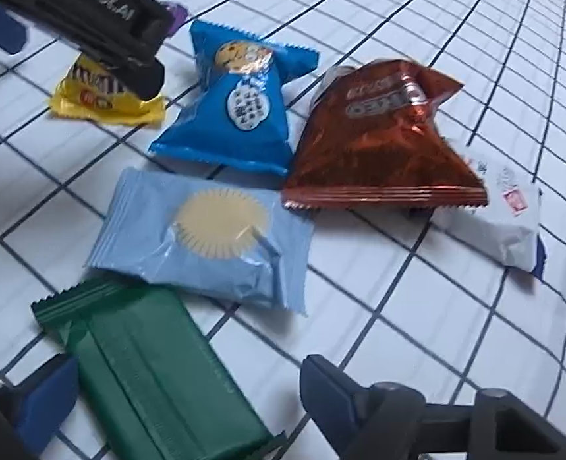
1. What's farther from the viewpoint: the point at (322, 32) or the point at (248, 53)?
the point at (322, 32)
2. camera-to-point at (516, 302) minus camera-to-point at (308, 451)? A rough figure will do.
around 6 centimetres
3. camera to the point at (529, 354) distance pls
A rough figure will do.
around 21 centimetres
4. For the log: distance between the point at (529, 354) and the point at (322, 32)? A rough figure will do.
around 24 centimetres
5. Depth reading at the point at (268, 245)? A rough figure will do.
around 18 centimetres
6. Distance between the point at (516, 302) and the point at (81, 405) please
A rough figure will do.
around 20 centimetres
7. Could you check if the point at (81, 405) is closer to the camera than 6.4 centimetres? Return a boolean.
false
